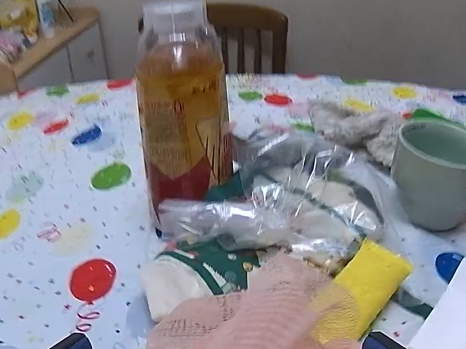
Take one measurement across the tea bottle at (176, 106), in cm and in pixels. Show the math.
Physical span ≈ 6.1 cm
Opposite edges: (138, 110), (226, 101)
Span in the image = √((226 - 138)² + (110 - 101)²) = 88 px
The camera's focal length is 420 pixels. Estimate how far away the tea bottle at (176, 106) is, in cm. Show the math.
Distance = focal length × physical span / span in the image = 420 × 6.1 / 88 = 29.1 cm
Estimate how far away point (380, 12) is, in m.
1.096
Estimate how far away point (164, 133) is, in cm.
28.1
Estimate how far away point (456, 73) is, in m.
1.200
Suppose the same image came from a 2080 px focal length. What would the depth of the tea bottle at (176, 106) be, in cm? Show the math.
Distance = focal length × physical span / span in the image = 2080 × 6.1 / 88 = 144.2 cm
